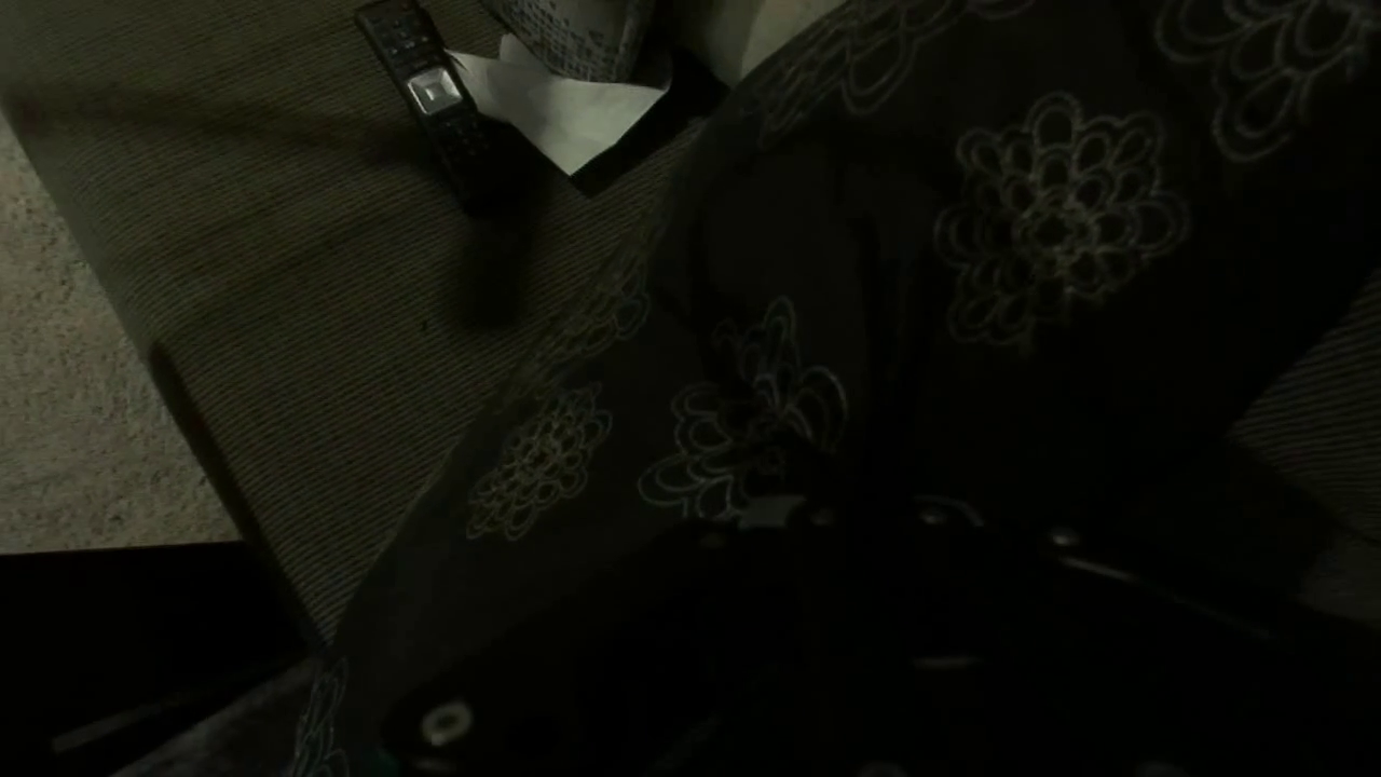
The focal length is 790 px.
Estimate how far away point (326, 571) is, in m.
0.57
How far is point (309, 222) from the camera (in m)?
0.61
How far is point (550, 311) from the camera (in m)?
0.62
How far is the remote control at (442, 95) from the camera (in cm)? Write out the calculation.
Real span ≈ 4.6 cm
Opposite edges: (412, 113), (462, 84)
Span in pixels = sqrt((462 - 412)^2 + (113 - 84)^2) = 58 px
Depth = focal length * real span / span in pixels = 790 * 4.6 / 58 = 62.7 cm
